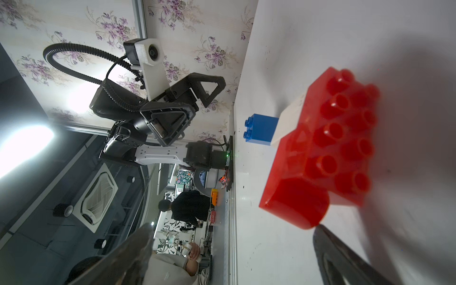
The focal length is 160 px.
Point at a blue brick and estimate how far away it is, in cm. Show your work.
Location: (262, 130)
Edge pixels: (257, 143), (262, 115)
Size in the image = √((262 − 257)² + (143 − 115)²) = 28 px
True size ≈ 3.3 cm
Depth = focal length × true size ÷ size in the image = 160 × 3.3 ÷ 28 = 18.9 cm
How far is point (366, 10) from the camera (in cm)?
9.8
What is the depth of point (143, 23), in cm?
62.2
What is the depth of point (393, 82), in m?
0.078
